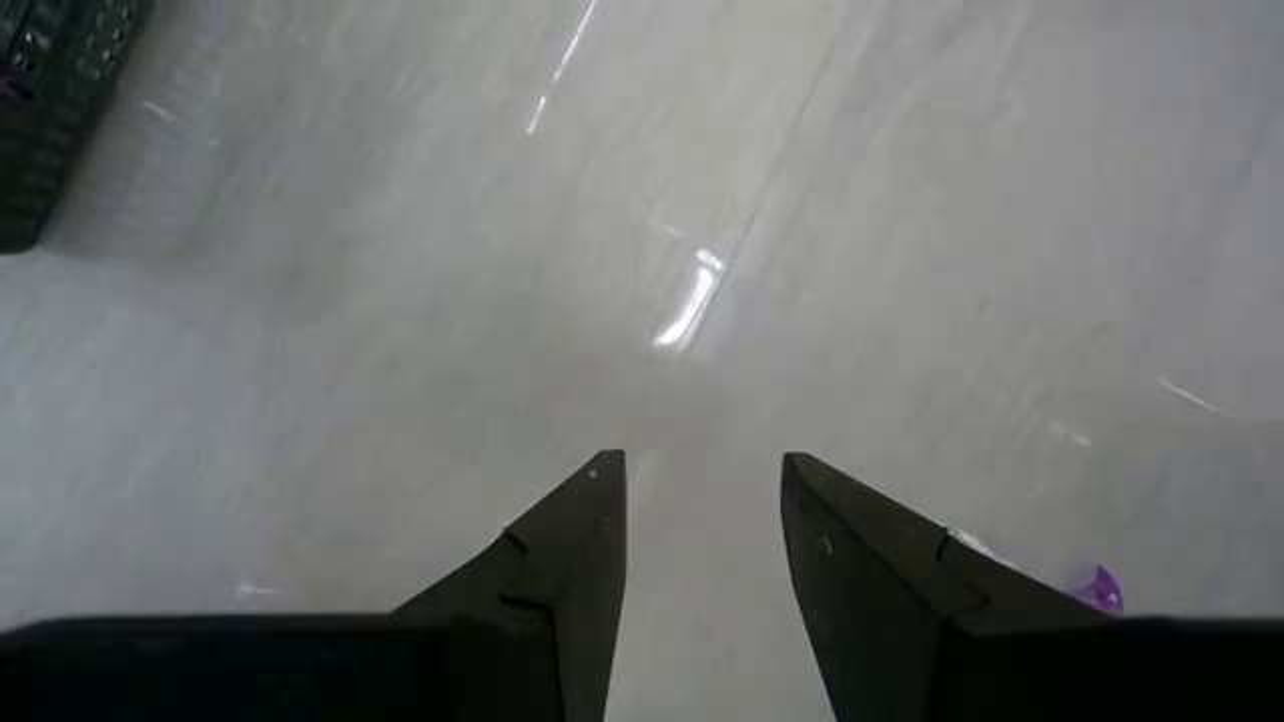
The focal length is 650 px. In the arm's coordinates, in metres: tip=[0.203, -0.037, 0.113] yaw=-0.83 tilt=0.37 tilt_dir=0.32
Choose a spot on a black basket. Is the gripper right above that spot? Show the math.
Black basket: pixel (65, 37)
Where the gripper would land: (623, 417)
Gap right in the image ≈ -0.153 m
Gap up in the image ≈ 0.106 m
Image right, in the arm's axes = (cos(yaw), sin(yaw)) = (cos(-0.83), sin(-0.83)) = (0.675, -0.738)
Image up, in the arm's axes = (-sin(yaw), cos(yaw)) = (0.738, 0.675)
Move = gap right · image right + gap up · image up = -0.153 · (0.675, -0.738) + 0.106 · (0.738, 0.675) = (-0.025, 0.184) m
Goal = tip + move = (0.203, -0.037) + (-0.025, 0.184) = (0.178, 0.147) m
Distance to move = √((-0.025)² + 0.184²) = 0.186 m
Lined up (within 0.02 m)? 0.186 ≥ 0.02, so no
